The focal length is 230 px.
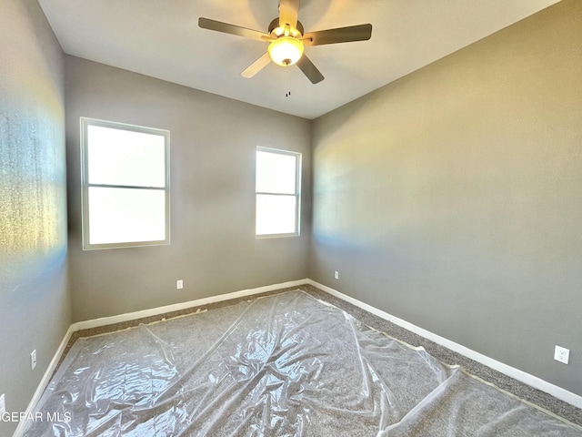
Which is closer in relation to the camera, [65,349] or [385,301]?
[65,349]

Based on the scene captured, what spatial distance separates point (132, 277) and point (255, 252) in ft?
5.39

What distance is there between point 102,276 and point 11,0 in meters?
2.39

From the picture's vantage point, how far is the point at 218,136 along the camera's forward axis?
10.6 feet

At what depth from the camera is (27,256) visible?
1.48 metres

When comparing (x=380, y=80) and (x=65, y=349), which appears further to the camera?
(x=380, y=80)

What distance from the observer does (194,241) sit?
10.3 feet

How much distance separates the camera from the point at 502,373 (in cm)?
197

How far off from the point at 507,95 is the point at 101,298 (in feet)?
14.9

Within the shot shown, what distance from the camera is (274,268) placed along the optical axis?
3.87 meters

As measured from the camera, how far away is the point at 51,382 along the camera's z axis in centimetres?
174

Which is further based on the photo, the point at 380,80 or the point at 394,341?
the point at 380,80

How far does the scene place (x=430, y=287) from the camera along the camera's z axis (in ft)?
8.21

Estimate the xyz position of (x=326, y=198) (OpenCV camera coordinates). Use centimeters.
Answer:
(61, -35, 383)

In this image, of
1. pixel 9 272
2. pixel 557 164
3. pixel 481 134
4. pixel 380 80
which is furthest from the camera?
pixel 380 80

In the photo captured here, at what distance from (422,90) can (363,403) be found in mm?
3047

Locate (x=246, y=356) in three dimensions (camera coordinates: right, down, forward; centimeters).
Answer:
(-41, 129, 212)

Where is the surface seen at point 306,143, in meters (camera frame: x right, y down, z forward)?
(0.27, -1.35, 4.07)

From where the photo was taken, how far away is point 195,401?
5.26ft

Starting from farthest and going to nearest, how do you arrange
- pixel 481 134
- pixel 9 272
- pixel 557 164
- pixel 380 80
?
pixel 380 80 → pixel 481 134 → pixel 557 164 → pixel 9 272

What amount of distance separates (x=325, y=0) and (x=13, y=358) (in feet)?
10.1

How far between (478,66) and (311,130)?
244 centimetres

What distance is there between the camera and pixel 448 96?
2307mm
